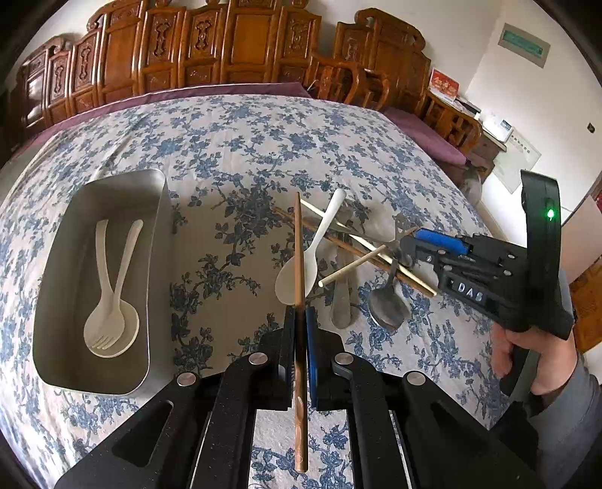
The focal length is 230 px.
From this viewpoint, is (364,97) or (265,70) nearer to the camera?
(364,97)

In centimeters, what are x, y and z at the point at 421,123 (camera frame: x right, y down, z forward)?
(70.2, -76.7, 105.0)

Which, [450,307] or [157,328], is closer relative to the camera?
[157,328]

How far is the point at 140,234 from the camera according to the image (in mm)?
206

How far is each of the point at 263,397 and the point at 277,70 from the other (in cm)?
131.7

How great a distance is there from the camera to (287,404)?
6.6 cm

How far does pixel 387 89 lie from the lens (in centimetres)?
63.0

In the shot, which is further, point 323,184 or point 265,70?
point 265,70

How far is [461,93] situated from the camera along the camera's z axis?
46.94 inches

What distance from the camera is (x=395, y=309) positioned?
0.724 feet

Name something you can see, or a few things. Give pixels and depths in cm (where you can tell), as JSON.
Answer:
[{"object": "metal spoon", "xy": [389, 309], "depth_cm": 22.0}, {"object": "grey tray", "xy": [68, 263]}, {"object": "flowery cloth", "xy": [245, 151], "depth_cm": 32.7}, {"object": "fork", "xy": [102, 271], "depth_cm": 16.3}, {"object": "long white spoon", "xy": [327, 219]}, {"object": "brown chopstick", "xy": [298, 245]}]

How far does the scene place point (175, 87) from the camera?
81.5 centimetres

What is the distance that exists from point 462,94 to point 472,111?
0.778 feet

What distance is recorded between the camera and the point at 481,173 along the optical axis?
126.9 centimetres

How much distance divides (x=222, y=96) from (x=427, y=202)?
0.54 metres

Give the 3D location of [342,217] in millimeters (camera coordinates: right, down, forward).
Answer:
(51, -46, 276)

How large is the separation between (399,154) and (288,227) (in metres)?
0.36

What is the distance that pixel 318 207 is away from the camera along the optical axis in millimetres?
282
